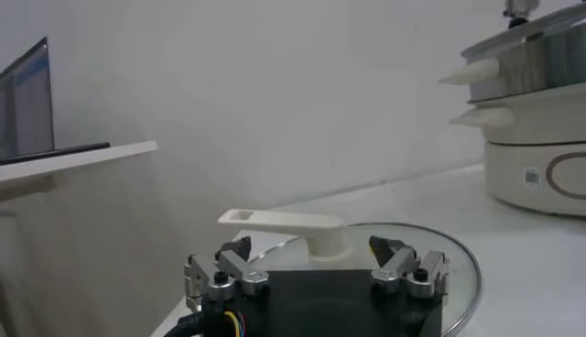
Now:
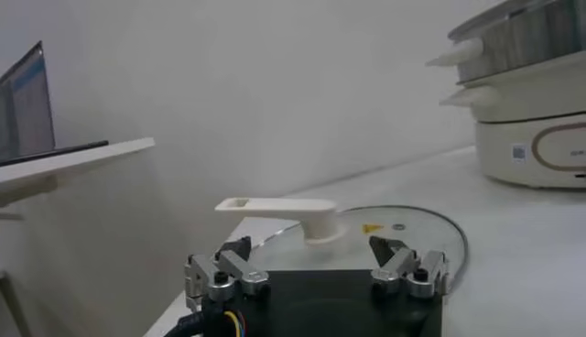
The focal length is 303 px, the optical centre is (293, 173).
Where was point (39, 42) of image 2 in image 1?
[45, 38]
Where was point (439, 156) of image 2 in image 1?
[443, 173]
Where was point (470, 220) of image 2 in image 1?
[480, 244]
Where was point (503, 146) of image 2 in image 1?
[515, 169]
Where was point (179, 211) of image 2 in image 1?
[177, 216]
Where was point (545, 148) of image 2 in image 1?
[559, 175]
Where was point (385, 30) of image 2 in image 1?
[395, 44]
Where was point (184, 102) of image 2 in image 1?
[188, 106]
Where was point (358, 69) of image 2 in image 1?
[366, 81]
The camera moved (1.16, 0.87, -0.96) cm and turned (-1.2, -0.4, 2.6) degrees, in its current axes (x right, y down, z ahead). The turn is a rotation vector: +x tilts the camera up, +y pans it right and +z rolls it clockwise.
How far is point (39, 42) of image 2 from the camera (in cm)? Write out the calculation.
In image 1: (45, 38)
Lens distortion: small
Without the rotation = (45, 38) rotated by (1.2, 0.4, -2.6) degrees = (40, 43)
Shift in x = 40 − 39 = 1 px, too small to triangulate
Estimated depth ≈ 67.3 cm
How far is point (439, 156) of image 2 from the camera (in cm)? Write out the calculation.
In image 1: (443, 173)
Lens distortion: small
Without the rotation = (443, 173) rotated by (1.2, 0.4, -2.6) degrees = (445, 160)
Shift in x = 445 − 439 = 6 px, too small to triangulate
Estimated depth ≈ 66.3 cm
